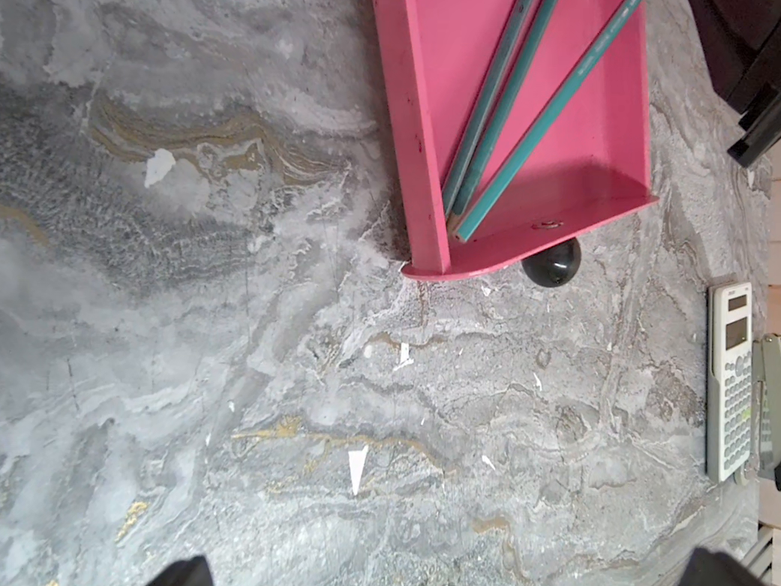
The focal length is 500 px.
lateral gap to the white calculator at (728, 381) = right 257 mm
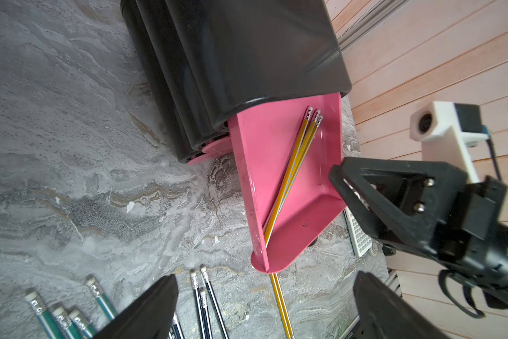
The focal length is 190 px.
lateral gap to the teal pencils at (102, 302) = left 171 mm
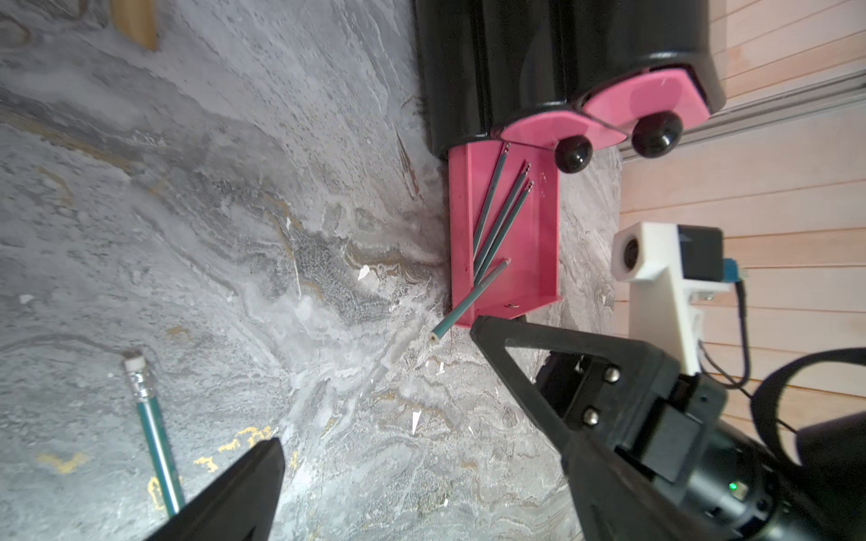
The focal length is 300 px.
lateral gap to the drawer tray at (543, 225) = right 141 mm
